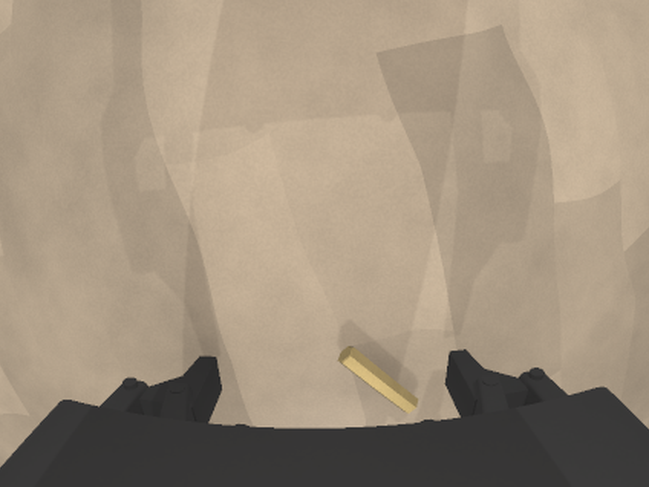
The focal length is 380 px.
Query: Depth of point (605, 238) from the viewer?
Result: Somewhere near 4.6 inches.
Query: Depth of point (557, 29) from the viewer?
Result: Somewhere near 3.7 inches.
Query: Depth of point (473, 55) from the viewer?
Result: Somewhere near 3.9 inches.
Query: Depth of point (311, 235) from the viewer?
Result: Somewhere near 4.4 inches.
Query: Depth of point (309, 409) from the viewer?
Result: Somewhere near 5.2 inches.
Query: Depth of point (619, 207) from the viewer?
Result: Somewhere near 4.5 inches.
